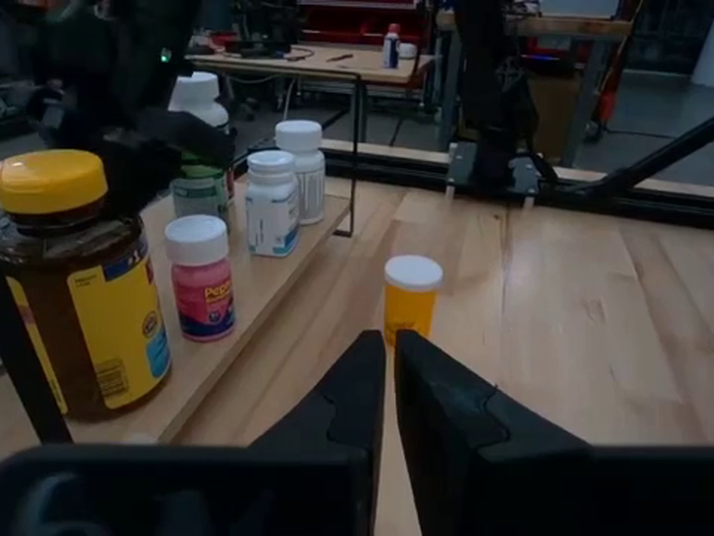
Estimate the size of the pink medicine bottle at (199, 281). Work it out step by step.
Physical size: about 8.3 cm
Edges: (194, 216), (205, 339)
Size in the image = sqrt((205 - 194)^2 + (339 - 216)^2) = 123 px
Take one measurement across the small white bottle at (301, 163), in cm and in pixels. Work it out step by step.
Physical size: about 9.8 cm
Edges: (297, 121), (307, 223)
Size in the image = sqrt((307 - 297)^2 + (223 - 121)^2) = 102 px
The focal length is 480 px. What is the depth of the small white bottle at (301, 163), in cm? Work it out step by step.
Depth = focal length * physical size / size in the image = 480 * 9.8 / 102 = 46.1 cm
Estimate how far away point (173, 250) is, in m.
0.292
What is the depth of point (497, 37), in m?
0.561
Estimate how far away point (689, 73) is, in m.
4.506
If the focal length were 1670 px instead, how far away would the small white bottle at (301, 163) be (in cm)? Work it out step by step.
Depth = focal length * physical size / size in the image = 1670 * 9.8 / 102 = 160.5 cm
